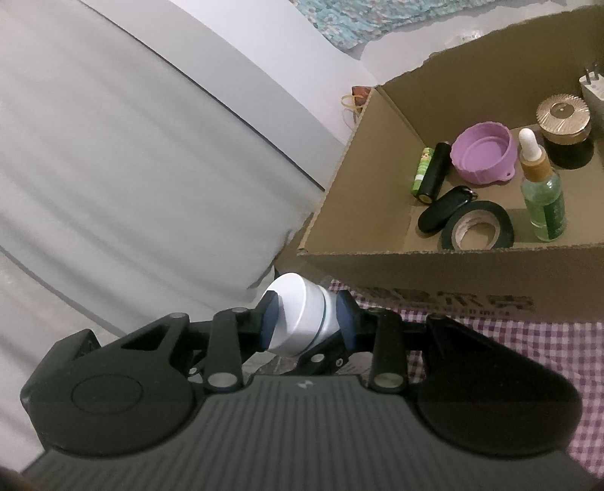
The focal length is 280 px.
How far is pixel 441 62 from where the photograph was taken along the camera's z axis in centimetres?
24.2

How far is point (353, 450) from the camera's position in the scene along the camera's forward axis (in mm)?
40

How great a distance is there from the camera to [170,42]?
840mm

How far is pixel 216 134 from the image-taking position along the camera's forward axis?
1145 millimetres

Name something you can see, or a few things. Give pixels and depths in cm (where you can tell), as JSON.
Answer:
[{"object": "dropper bottle", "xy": [542, 193]}, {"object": "gold-lidded jar", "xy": [564, 130]}, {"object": "tape roll", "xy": [478, 227], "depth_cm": 25.9}, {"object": "black tube", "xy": [436, 172], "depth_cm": 31.1}, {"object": "black key fob", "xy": [446, 208], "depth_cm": 28.0}, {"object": "purple lid", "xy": [483, 153], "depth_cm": 27.6}]

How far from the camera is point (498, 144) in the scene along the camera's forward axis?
10.31 inches

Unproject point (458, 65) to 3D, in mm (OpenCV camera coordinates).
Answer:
(165, -191, 235)

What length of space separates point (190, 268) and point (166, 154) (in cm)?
48.5

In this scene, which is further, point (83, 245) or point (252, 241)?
point (252, 241)

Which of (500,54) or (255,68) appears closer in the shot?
(500,54)

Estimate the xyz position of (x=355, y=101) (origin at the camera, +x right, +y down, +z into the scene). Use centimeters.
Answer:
(19.5, -57.9, 108.2)

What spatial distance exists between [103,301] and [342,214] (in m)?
1.09

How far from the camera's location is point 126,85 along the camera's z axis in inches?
34.12

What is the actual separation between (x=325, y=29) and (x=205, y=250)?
3.959 ft

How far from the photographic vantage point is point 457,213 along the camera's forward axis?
26.9cm

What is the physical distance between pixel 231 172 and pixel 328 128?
471 millimetres

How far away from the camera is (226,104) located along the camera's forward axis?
110.3 cm
